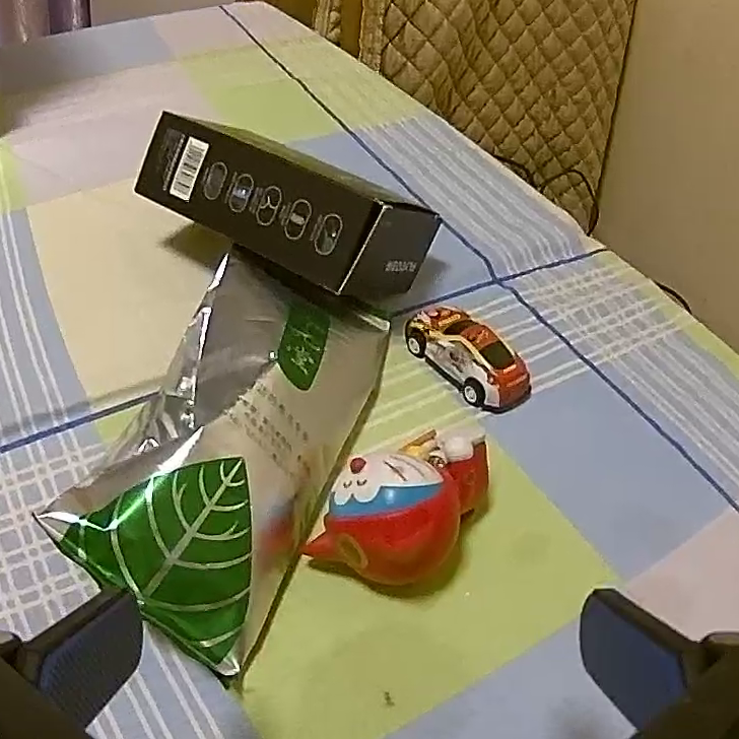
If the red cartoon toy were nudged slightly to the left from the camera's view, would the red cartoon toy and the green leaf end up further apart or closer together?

closer together

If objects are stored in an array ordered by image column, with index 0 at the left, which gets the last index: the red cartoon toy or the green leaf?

the red cartoon toy

